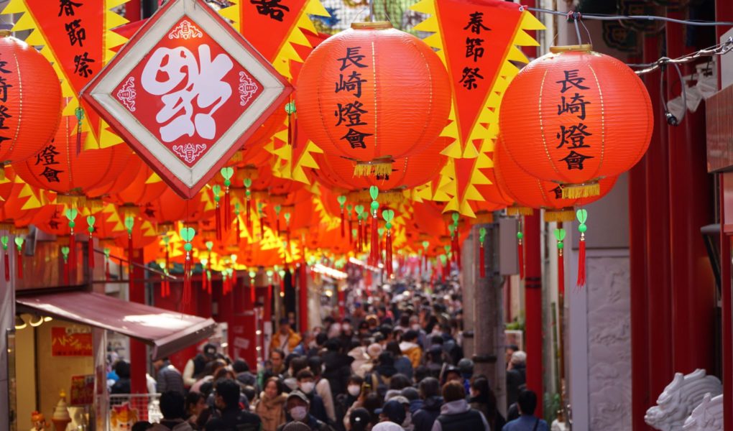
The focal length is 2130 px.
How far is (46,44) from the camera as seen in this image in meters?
14.1

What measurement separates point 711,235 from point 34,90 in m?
7.23

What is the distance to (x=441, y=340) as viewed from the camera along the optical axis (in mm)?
43375

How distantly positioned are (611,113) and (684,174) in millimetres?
6429

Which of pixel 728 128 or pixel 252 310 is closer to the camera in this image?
pixel 728 128

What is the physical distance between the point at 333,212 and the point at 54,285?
5.32 metres

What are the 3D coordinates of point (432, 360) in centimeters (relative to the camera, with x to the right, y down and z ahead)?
(116, 257, 3762)

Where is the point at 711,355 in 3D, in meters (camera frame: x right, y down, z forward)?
(2.87, 1.16, 17.75)

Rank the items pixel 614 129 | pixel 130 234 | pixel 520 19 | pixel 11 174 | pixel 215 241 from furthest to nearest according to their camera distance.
1. pixel 215 241
2. pixel 130 234
3. pixel 11 174
4. pixel 520 19
5. pixel 614 129

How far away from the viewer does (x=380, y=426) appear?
17375 mm

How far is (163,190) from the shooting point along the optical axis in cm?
2041

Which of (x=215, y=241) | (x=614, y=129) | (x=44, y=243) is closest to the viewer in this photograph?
(x=614, y=129)

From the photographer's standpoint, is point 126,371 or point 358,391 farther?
point 126,371

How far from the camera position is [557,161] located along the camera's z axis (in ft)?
40.5

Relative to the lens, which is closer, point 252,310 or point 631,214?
point 631,214

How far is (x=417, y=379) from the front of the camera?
32469 mm

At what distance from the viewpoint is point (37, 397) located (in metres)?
29.3

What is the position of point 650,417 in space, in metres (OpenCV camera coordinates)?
(2.23, 1.59, 16.77)

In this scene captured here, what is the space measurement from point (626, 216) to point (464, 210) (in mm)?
4723

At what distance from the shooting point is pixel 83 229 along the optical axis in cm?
2331

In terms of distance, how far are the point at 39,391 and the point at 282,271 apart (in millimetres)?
25793

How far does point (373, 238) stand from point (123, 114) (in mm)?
1887

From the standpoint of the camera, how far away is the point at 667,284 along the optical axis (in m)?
20.3
